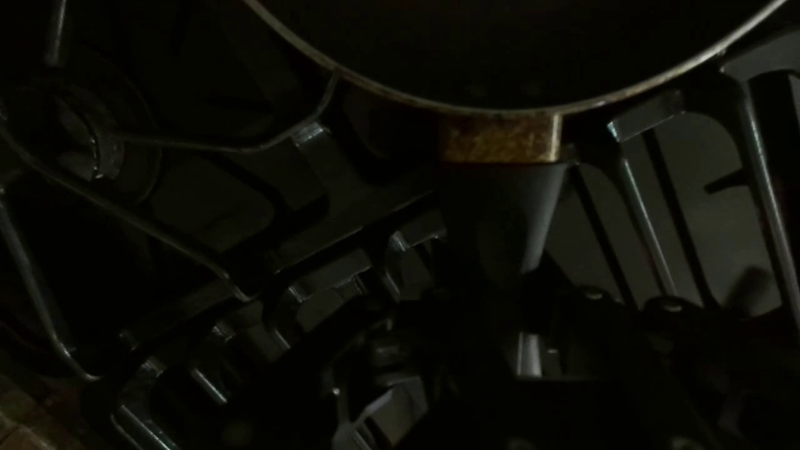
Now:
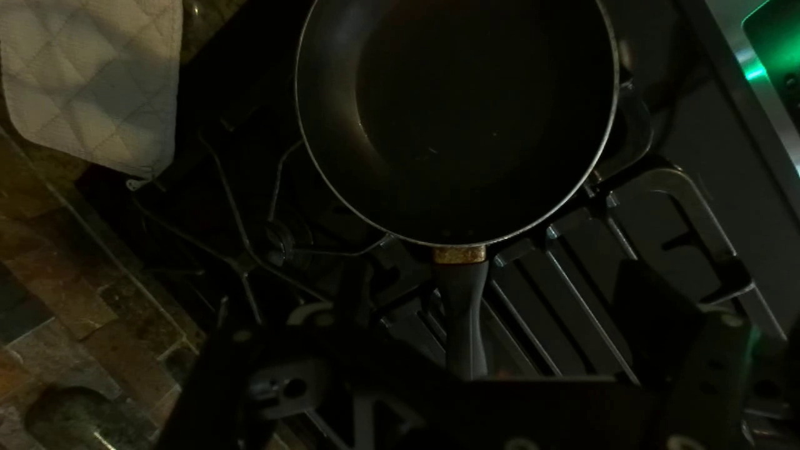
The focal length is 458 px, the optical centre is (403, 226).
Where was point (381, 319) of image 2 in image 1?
[290, 287]
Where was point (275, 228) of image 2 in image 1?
[77, 103]
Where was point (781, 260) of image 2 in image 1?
out of view
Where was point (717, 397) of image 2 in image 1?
on the gripper
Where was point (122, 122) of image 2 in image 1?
out of view
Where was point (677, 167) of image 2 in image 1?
out of view
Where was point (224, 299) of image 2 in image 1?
out of view
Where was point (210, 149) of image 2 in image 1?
out of view
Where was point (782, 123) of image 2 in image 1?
out of view
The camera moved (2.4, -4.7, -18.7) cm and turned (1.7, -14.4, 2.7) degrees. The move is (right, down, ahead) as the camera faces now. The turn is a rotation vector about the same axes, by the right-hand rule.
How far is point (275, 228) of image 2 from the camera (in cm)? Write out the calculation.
In image 1: (77, 103)
Lens distortion: small
With the camera's turn undone = (77, 103) rotated by (-1.7, 14.4, -2.7) degrees = (224, 143)
Disparity in y = 143 − 228 = -85 px
Pixels from centre = 143 − 226 = -83 px
Depth = (focal length × move down − pixels from centre × move ahead) ÷ disparity = (458 × (-4.7) − (-83) × (-18.7)) ÷ (-85) = (-2152.6 − 1552.1) ÷ (-85) = -3704.7 ÷ (-85) = 43.6 cm
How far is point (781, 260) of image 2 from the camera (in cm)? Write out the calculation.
In image 1: out of view, so can't triangulate
Depth ≈ 36.3 cm
